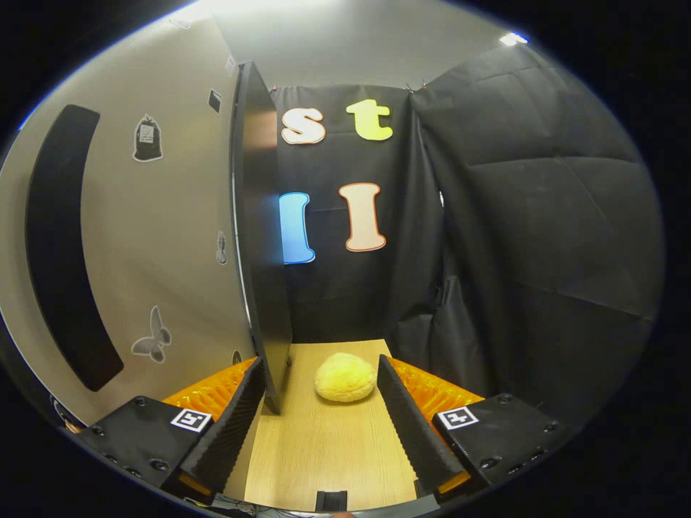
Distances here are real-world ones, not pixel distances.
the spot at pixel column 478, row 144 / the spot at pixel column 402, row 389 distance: 807 millimetres.
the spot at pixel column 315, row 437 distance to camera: 344 millimetres.
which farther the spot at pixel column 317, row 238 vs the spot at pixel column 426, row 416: The spot at pixel column 317, row 238.
